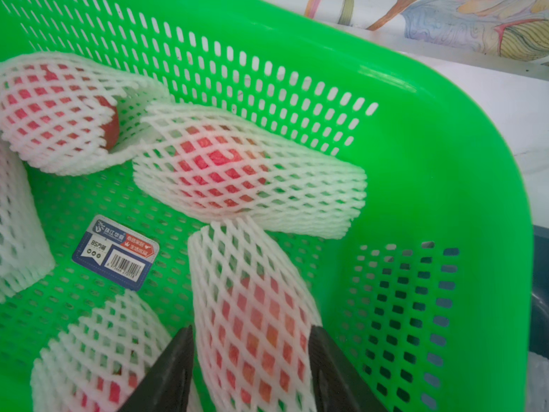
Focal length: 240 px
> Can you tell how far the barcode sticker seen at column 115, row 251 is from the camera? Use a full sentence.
The image puts the barcode sticker seen at column 115, row 251 at a depth of 0.170 m.
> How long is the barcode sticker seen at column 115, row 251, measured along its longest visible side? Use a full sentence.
The longest visible dimension of the barcode sticker seen at column 115, row 251 is 0.053 m.
